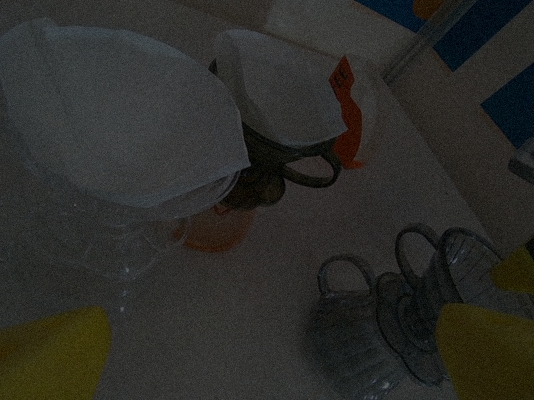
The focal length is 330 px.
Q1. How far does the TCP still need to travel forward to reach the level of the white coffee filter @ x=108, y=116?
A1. 10.6 cm

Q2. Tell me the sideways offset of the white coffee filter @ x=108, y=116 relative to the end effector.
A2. left 8.7 cm

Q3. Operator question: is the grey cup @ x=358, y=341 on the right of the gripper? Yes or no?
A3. yes

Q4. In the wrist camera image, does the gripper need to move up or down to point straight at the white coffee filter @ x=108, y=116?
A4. up

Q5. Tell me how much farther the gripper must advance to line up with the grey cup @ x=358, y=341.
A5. 12.8 cm

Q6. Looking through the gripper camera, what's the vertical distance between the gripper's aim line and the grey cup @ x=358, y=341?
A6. down 15.6 cm

